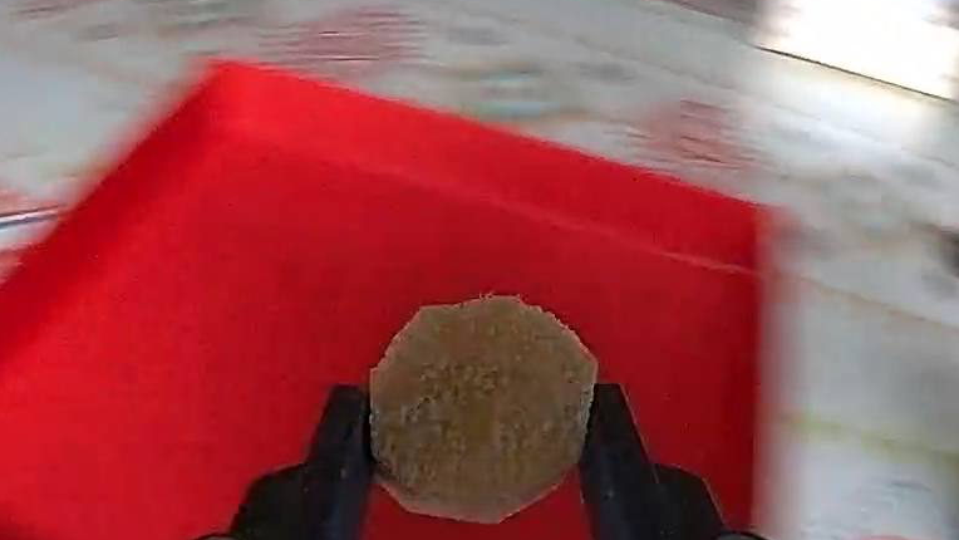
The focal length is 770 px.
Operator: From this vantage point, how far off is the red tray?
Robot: Depth: 23.0 cm.
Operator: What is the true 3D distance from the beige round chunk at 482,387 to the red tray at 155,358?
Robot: Around 15.8 cm.
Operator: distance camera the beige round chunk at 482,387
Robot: It's 11.3 cm away.
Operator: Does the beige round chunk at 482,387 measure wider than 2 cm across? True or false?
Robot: True
